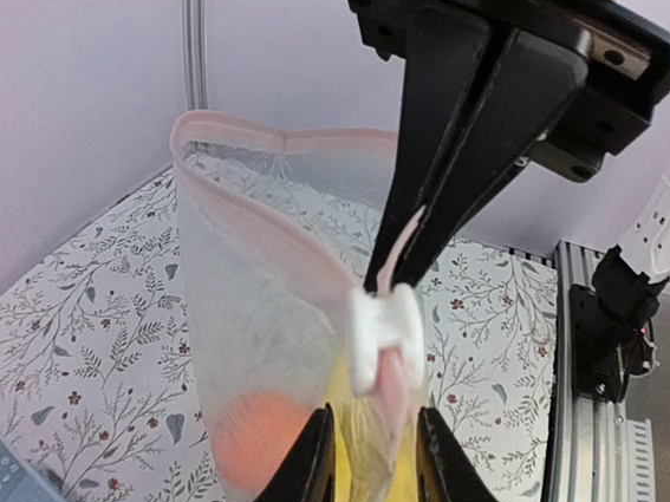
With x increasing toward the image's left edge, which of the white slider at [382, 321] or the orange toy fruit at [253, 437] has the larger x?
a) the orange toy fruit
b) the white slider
a
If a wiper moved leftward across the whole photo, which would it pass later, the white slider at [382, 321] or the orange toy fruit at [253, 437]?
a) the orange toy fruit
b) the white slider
a
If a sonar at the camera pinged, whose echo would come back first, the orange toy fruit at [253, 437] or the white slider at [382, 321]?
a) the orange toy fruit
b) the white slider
b
